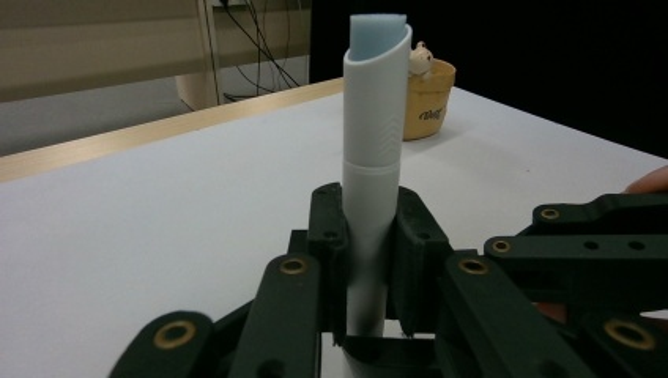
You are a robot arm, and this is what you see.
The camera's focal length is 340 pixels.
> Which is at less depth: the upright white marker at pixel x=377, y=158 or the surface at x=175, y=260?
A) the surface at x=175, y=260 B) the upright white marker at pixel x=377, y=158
B
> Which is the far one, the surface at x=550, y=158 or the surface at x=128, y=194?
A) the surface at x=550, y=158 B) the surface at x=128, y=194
A
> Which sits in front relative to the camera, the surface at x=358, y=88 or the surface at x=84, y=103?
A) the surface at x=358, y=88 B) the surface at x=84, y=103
A
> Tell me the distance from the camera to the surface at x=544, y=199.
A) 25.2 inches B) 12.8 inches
B
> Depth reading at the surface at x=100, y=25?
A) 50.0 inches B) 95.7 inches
A
